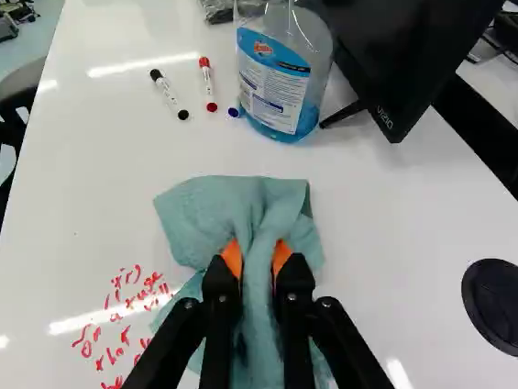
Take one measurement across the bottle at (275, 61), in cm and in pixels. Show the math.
Real span ≈ 10.1 cm
Edges: (237, 61), (331, 61)
Span in pixels = 331 - 237 = 94 px
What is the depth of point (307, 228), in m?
0.194
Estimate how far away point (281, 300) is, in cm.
11.8
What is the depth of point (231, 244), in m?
0.152
